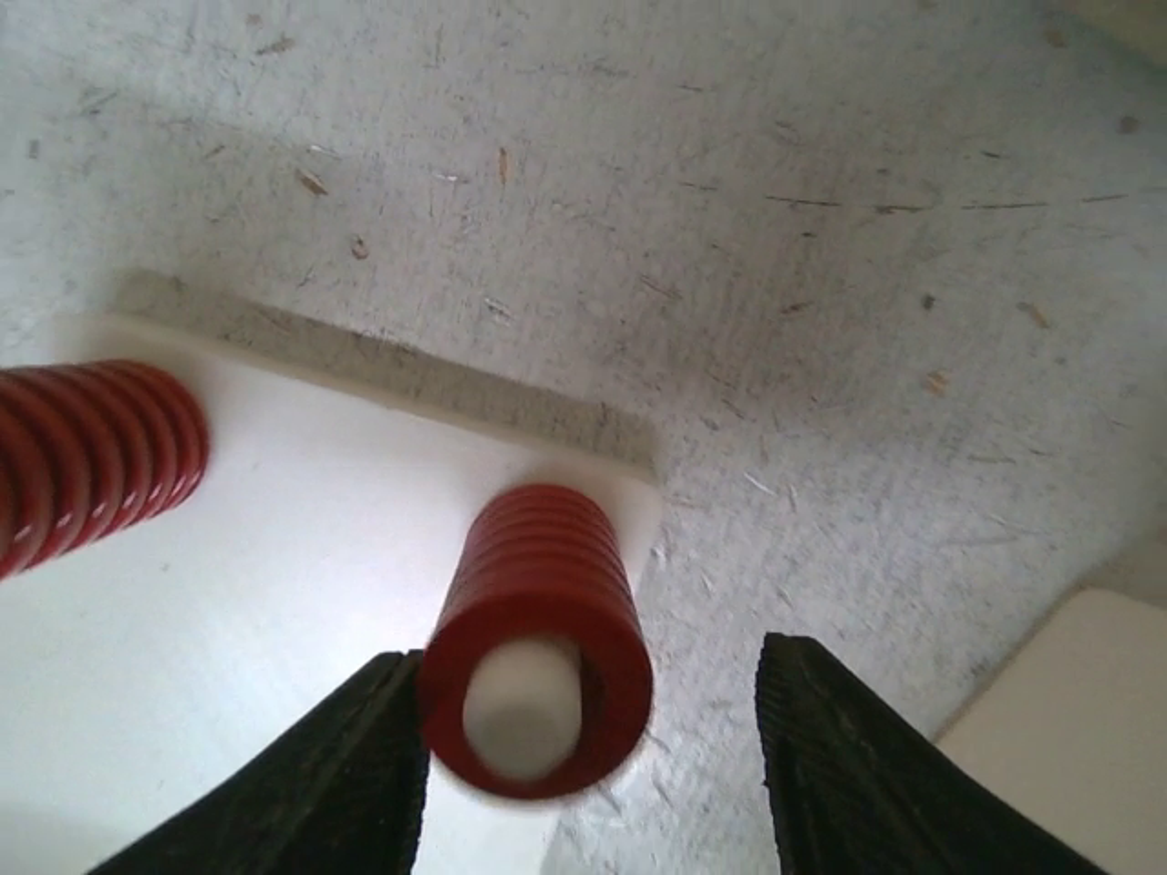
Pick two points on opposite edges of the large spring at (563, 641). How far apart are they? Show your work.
Actual span ≈ 2.6 cm
Opposite edges: (429, 641), (644, 641)
Span in the image = 644 - 429 = 215 px
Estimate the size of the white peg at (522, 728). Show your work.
Actual span ≈ 1.6 cm
Opposite edges: (522, 640), (522, 779)
Span in the image = 779 - 640 = 139 px
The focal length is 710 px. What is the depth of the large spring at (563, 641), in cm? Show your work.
Distance from the camera = focal length × actual span / span in the image = 710 × 2.6 / 215 = 8.6 cm
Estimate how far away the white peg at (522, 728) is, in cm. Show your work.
Distance from the camera = focal length × actual span / span in the image = 710 × 1.6 / 139 = 8.2 cm
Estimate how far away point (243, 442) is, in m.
0.142
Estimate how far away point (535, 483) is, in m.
0.142
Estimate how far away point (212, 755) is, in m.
0.151
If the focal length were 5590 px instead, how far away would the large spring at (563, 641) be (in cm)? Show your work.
Distance from the camera = focal length × actual span / span in the image = 5590 × 2.6 / 215 = 67.6 cm
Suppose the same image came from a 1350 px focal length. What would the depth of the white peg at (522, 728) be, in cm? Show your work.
Distance from the camera = focal length × actual span / span in the image = 1350 × 1.6 / 139 = 15.5 cm
